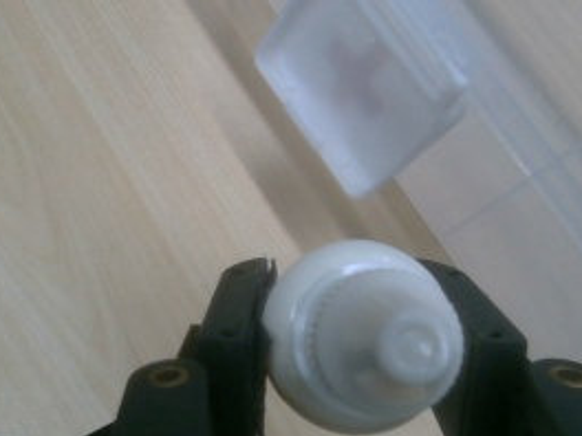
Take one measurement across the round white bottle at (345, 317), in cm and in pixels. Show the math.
Physical size ≈ 3.2 cm
Endpoints: (306, 255), (410, 418)
Size in pixels = sqrt((410 - 306)^2 + (418 - 255)^2) = 193 px
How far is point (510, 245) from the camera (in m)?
0.23
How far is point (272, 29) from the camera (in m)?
0.17
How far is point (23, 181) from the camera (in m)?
0.22
